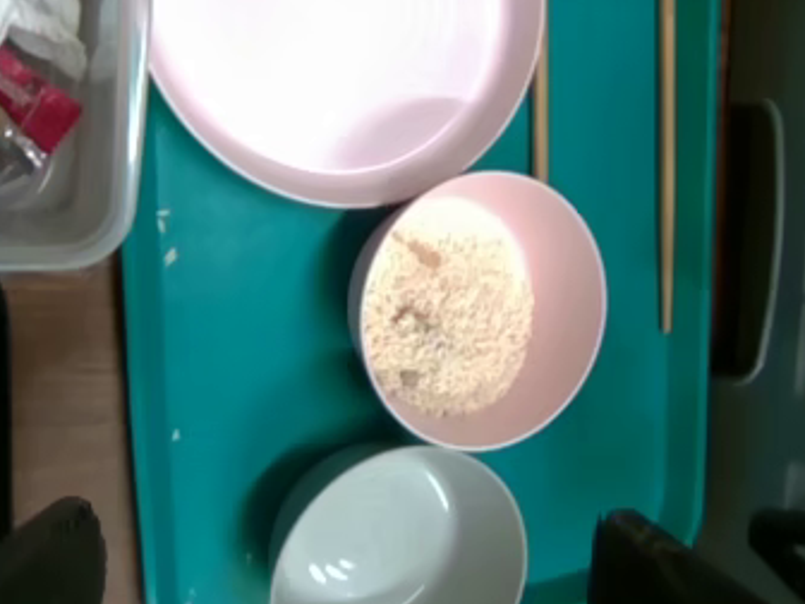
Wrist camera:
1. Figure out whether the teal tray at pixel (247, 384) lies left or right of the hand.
left
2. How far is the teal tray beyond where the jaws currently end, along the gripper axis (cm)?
21.8
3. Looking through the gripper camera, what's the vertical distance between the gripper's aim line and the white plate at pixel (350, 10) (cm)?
2.2 up
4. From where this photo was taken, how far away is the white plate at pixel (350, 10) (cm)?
34.2
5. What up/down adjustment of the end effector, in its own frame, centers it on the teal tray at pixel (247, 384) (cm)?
12.9 down
